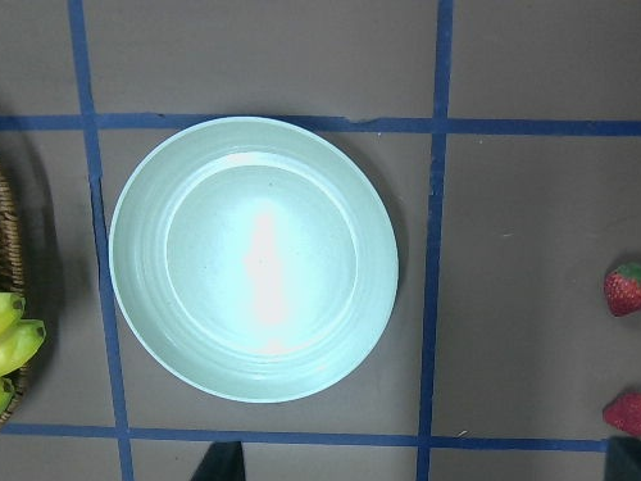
what's the real distance the small red strawberry at [628, 285] to the plate at [255, 263]
No need to be exact. -> 257 millimetres
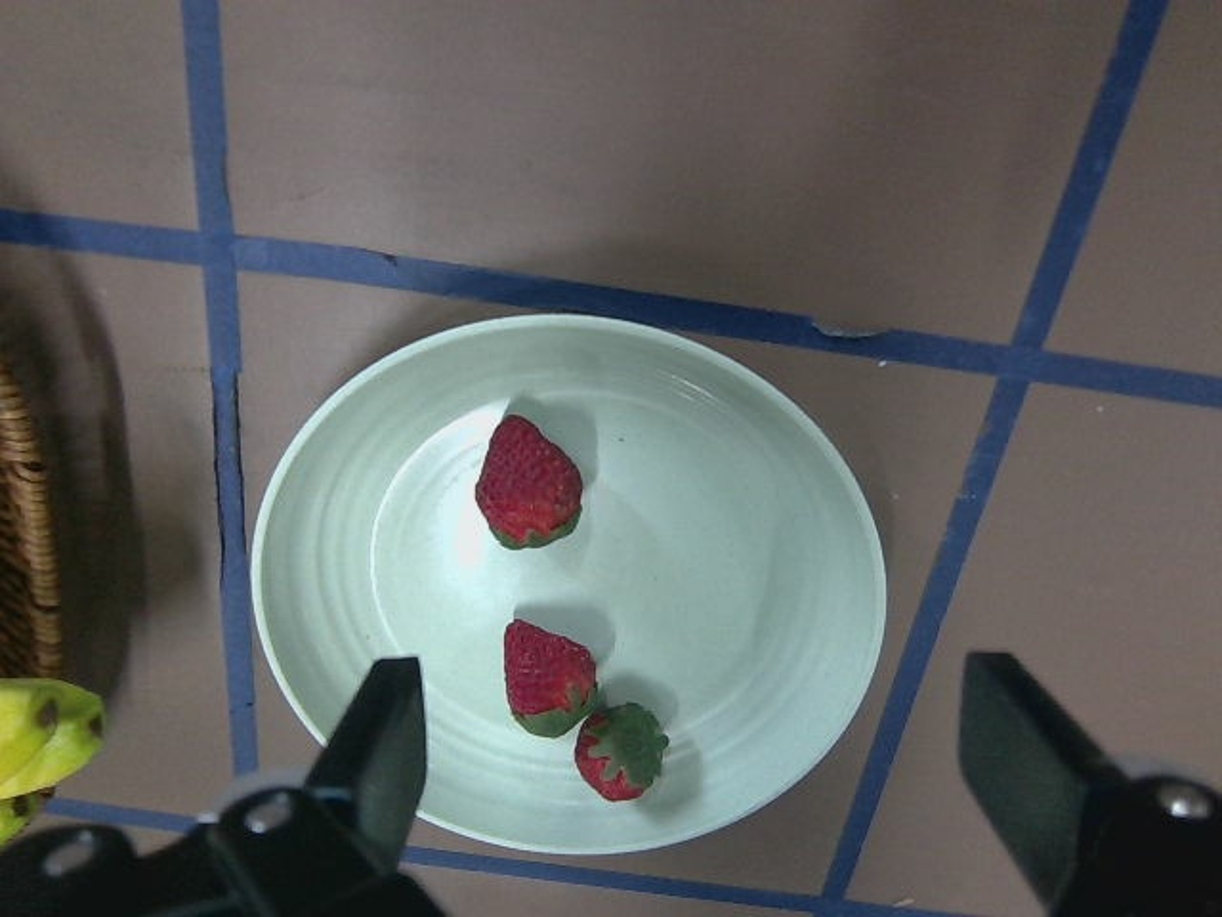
what's the real distance the small red strawberry at [621, 740] to the plate at [718, 581]
No need to be exact. -> 63 millimetres
